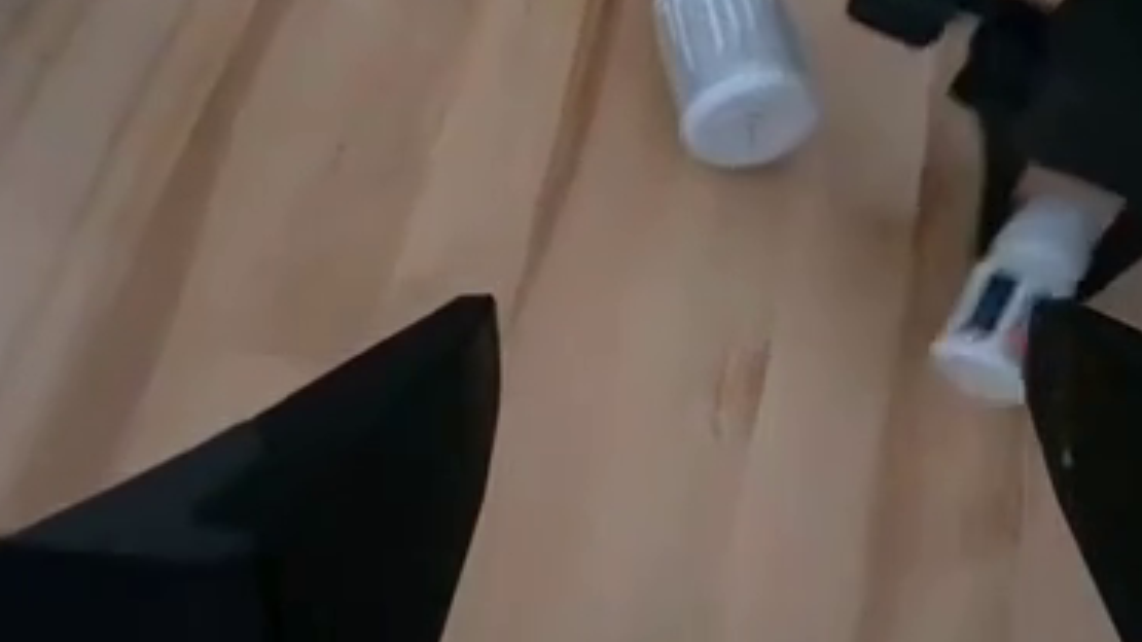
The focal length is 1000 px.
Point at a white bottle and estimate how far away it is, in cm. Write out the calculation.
Location: (733, 60)
Opposite edges: (665, 54), (787, 17)
Size in the image = √((787 - 665)² + (54 - 17)²) = 127 px
Real size ≈ 4.6 cm
Distance = focal length · real size / size in the image = 1000 · 4.6 / 127 = 36.2 cm
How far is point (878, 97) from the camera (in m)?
0.410
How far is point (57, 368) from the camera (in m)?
0.340
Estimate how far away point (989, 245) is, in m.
0.354
